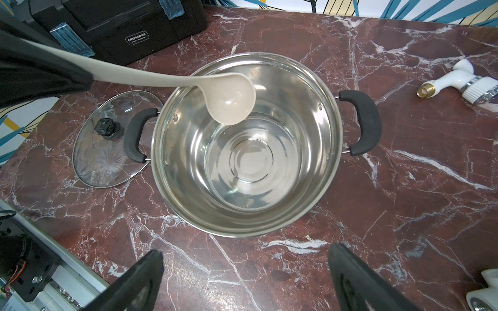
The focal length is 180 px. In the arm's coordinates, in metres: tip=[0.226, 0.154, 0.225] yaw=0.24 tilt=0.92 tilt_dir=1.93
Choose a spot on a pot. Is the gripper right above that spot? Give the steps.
Pot: at (177, 167)
Where the gripper would land: (265, 247)
Gap right in the picture ~ -0.131 m
Gap up in the picture ~ 0.107 m
Picture right, in the arm's axes = (cos(yaw), sin(yaw)) = (cos(0.24), sin(0.24)) = (0.971, 0.238)
Picture up, in the arm's axes = (-sin(yaw), cos(yaw)) = (-0.238, 0.971)
Move = gap right * picture right + gap up * picture up = -0.131 * (0.971, 0.238) + 0.107 * (-0.238, 0.971) = (-0.153, 0.073) m
New position = tip + move = (0.226, 0.154) + (-0.153, 0.073) = (0.073, 0.227) m
Length of the move = sqrt((-0.153)**2 + 0.073**2) = 0.170 m
Lined up (within 0.02 m)? 0.170 >= 0.02, so no
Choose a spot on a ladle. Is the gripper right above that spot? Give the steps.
Ladle: at (232, 102)
Where the gripper would land: (265, 247)
Gap right in the picture ~ -0.043 m
Gap up in the picture ~ 0.206 m
Picture right, in the arm's axes = (cos(yaw), sin(yaw)) = (cos(0.24), sin(0.24)) = (0.971, 0.238)
Picture up, in the arm's axes = (-sin(yaw), cos(yaw)) = (-0.238, 0.971)
Move = gap right * picture right + gap up * picture up = -0.043 * (0.971, 0.238) + 0.206 * (-0.238, 0.971) = (-0.091, 0.190) m
New position = tip + move = (0.226, 0.154) + (-0.091, 0.190) = (0.135, 0.344) m
Length of the move = sqrt((-0.091)**2 + 0.190**2) = 0.211 m
Lined up (within 0.02 m)? 0.211 >= 0.02, so no
